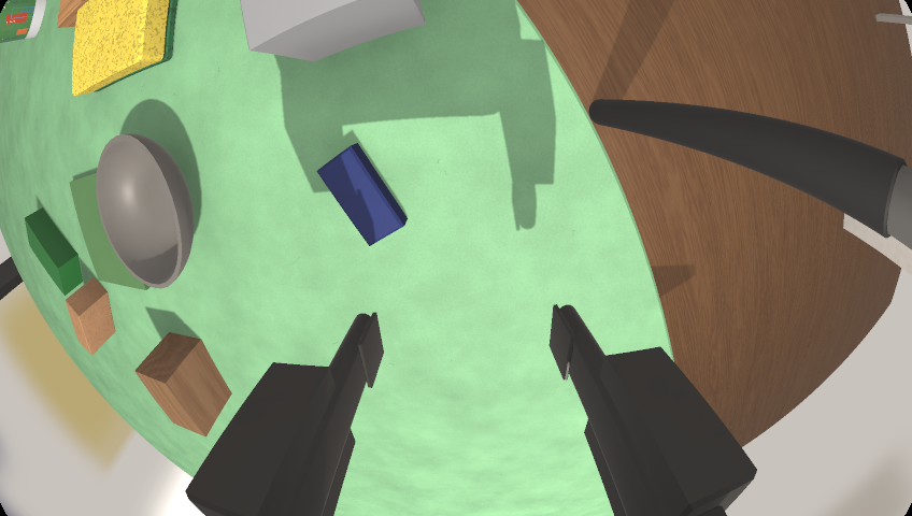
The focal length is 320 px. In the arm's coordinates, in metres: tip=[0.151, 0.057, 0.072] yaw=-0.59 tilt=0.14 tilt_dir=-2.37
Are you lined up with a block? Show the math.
Block: pixel (362, 195)
Where the gripper would land: (466, 265)
Offset right in the picture ≈ -0.042 m
Offset up in the picture ≈ 0.041 m
Picture right, in the arm's axes = (cos(yaw), sin(yaw)) = (cos(-0.59), sin(-0.59)) = (0.831, -0.556)
Picture up, in the arm's axes = (-sin(yaw), cos(yaw)) = (0.556, 0.831)
Move = offset right × picture right + offset up × picture up = -0.042 × (0.831, -0.556) + 0.041 × (0.556, 0.831) = (-0.012, 0.057) m
Target = tip + move = (0.151, 0.057) + (-0.012, 0.057) = (0.139, 0.114) m
Length of the move = √((-0.012)² + 0.057²) = 0.058 m
Lined up (within 0.02 m)? 0.058 ≥ 0.02, so no
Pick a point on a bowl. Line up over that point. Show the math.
Bowl: pixel (145, 209)
Where the gripper would land: (466, 265)
Offset right in the picture ≈ -0.208 m
Offset up in the picture ≈ 0.048 m
Picture right, in the arm's axes = (cos(yaw), sin(yaw)) = (cos(-0.59), sin(-0.59)) = (0.831, -0.556)
Picture up, in the arm's axes = (-sin(yaw), cos(yaw)) = (0.556, 0.831)
Move = offset right × picture right + offset up × picture up = -0.208 × (0.831, -0.556) + 0.048 × (0.556, 0.831) = (-0.146, 0.156) m
Target = tip + move = (0.151, 0.057) + (-0.146, 0.156) = (0.005, 0.213) m
Length of the move = √((-0.146)² + 0.156²) = 0.214 m
Already lined up (within 0.02 m)? 0.214 ≥ 0.02, so no
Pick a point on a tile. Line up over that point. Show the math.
Tile: pixel (98, 239)
Where the gripper would land: (466, 265)
Offset right in the picture ≈ -0.304 m
Offset up in the picture ≈ 0.034 m
Picture right, in the arm's axes = (cos(yaw), sin(yaw)) = (cos(-0.59), sin(-0.59)) = (0.831, -0.556)
Picture up, in the arm's axes = (-sin(yaw), cos(yaw)) = (0.556, 0.831)
Move = offset right × picture right + offset up × picture up = -0.304 × (0.831, -0.556) + 0.034 × (0.556, 0.831) = (-0.234, 0.197) m
Target = tip + move = (0.151, 0.057) + (-0.234, 0.197) = (-0.083, 0.254) m
Length of the move = √((-0.234)² + 0.197²) = 0.306 m
Already lined up (within 0.02 m)? 0.306 ≥ 0.02, so no
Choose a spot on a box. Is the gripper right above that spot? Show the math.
Box: pixel (100, 315)
Where the gripper would land: (466, 265)
Offset right in the picture ≈ -0.364 m
Offset up in the picture ≈ -0.042 m
Picture right, in the arm's axes = (cos(yaw), sin(yaw)) = (cos(-0.59), sin(-0.59)) = (0.831, -0.556)
Picture up, in the arm's axes = (-sin(yaw), cos(yaw)) = (0.556, 0.831)
Move = offset right × picture right + offset up × picture up = -0.364 × (0.831, -0.556) + (-0.042) × (0.556, 0.831) = (-0.326, 0.167) m
Target = tip + move = (0.151, 0.057) + (-0.326, 0.167) = (-0.175, 0.224) m
Length of the move = √((-0.326)² + 0.167²) = 0.366 m
Lined up (within 0.02 m)? 0.366 ≥ 0.02, so no
